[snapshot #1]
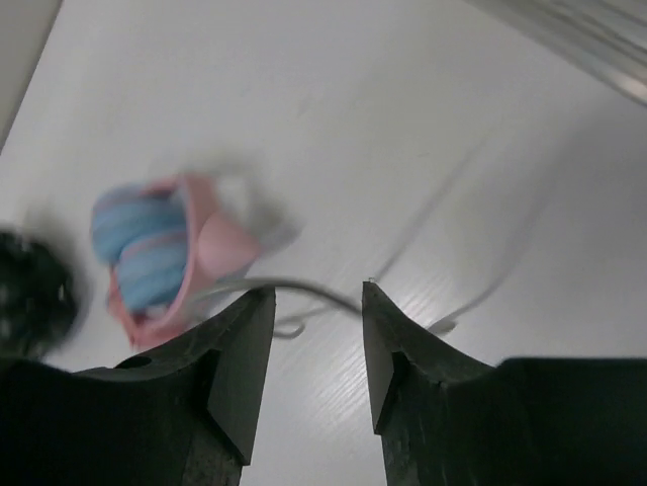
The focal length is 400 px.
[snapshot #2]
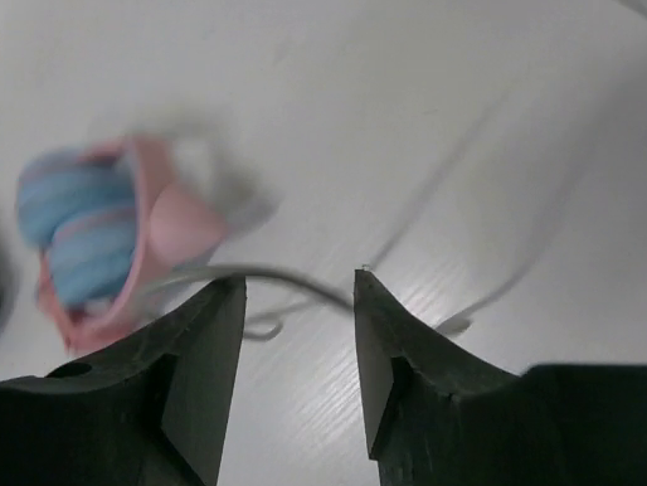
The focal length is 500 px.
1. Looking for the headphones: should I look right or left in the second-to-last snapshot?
left
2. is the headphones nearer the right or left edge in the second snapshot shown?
left
